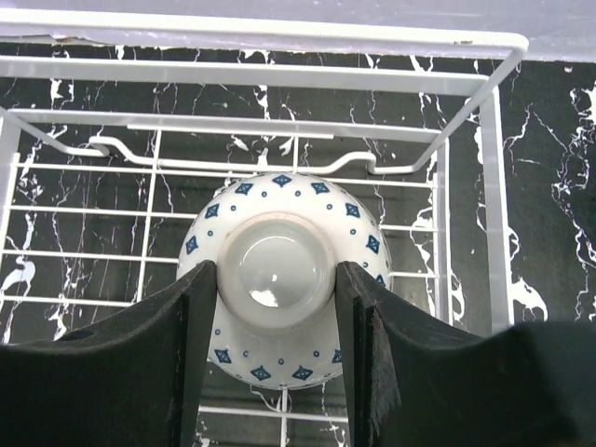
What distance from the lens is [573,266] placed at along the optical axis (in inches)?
9.69

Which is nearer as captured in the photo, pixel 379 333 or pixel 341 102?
pixel 379 333

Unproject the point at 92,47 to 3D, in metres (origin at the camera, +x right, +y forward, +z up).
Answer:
(-0.161, 0.282, 0.139)

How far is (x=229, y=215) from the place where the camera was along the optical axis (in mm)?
164

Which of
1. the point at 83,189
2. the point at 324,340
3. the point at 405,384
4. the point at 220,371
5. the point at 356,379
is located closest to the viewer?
the point at 405,384

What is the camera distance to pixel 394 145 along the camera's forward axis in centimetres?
26.3

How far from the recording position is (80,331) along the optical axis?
0.08 meters

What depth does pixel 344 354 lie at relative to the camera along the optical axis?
0.14 metres

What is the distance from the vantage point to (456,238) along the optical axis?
25.1cm

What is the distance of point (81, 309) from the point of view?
0.25 metres

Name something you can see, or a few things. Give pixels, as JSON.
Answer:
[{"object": "silver wire dish rack", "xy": [279, 30]}]

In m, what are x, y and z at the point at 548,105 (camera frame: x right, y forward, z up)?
(0.184, 0.266, 0.089)

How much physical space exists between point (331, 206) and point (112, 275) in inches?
6.82

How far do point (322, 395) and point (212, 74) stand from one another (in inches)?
7.82

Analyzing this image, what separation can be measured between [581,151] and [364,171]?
6.18 inches

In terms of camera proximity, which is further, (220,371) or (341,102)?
(341,102)

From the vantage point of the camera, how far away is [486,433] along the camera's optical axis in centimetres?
4.8

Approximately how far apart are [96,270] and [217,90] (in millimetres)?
156
